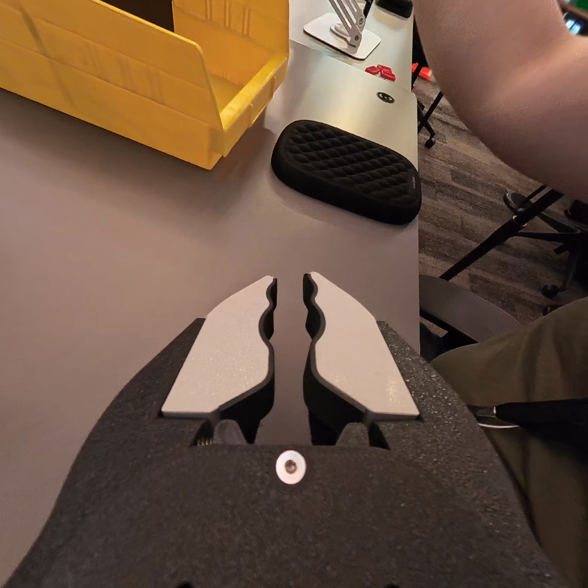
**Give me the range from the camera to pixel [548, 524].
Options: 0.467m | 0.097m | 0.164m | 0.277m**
0.164m

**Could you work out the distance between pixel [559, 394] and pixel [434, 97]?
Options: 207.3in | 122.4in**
122.4in

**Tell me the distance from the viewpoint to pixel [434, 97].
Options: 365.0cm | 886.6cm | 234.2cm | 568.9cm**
234.2cm

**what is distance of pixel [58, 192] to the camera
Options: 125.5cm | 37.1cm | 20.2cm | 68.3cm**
20.2cm

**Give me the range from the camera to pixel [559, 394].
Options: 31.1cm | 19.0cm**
19.0cm

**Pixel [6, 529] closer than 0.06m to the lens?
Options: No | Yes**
No

